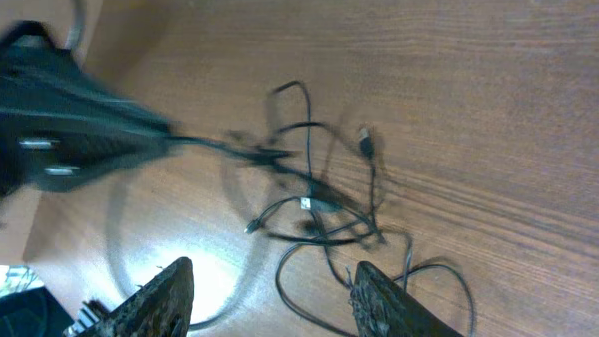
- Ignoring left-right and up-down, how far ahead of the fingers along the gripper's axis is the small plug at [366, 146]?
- 10.5 inches
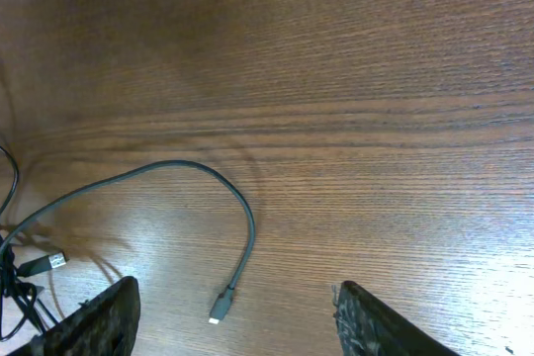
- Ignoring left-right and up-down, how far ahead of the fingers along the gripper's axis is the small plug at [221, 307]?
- 4.9 inches
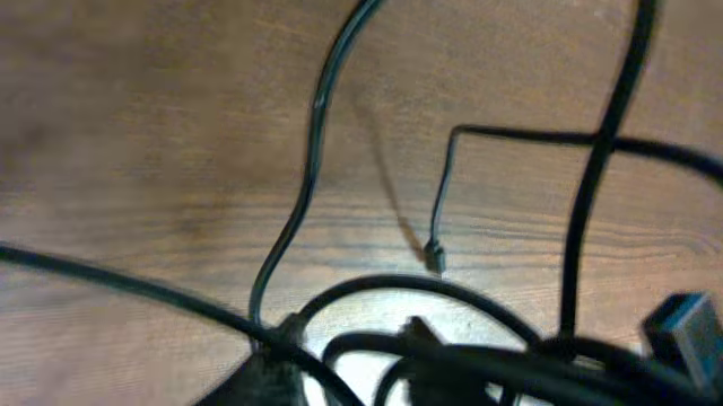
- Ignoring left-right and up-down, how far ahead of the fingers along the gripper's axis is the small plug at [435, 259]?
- 3.8 inches
